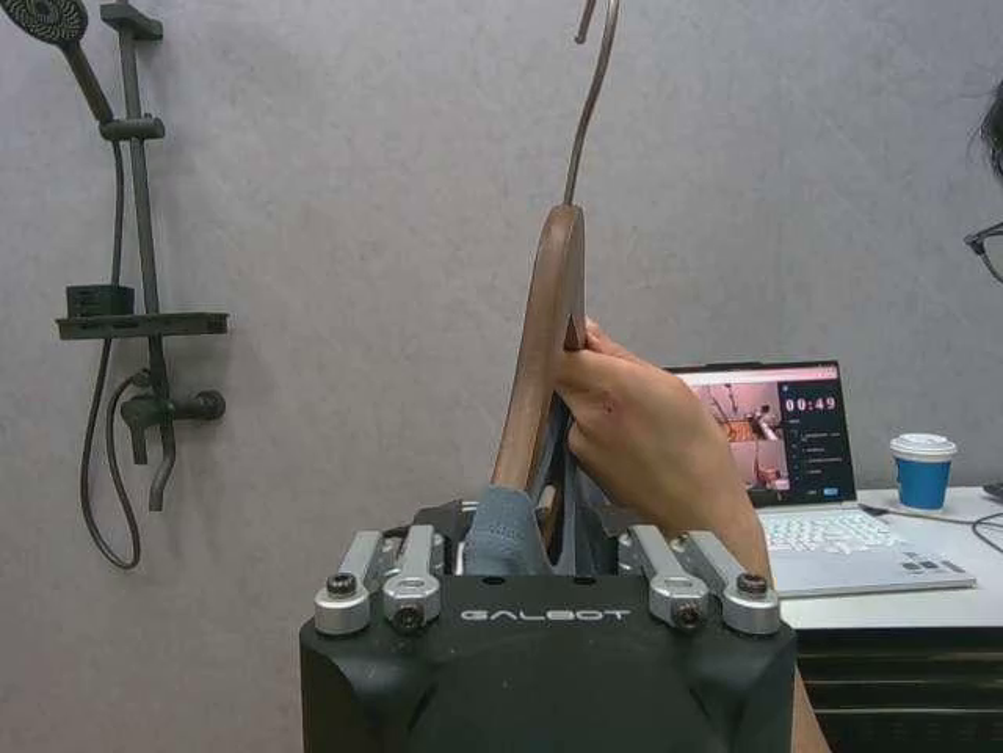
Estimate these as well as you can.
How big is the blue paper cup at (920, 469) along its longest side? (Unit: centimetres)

12.4 centimetres, roughly.

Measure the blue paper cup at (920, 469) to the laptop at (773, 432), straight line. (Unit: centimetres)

Best guess: 24.3 centimetres.

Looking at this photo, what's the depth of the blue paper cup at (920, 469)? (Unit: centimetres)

Its depth is about 97.6 centimetres.

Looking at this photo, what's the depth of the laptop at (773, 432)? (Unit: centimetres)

Approximately 98.2 centimetres.

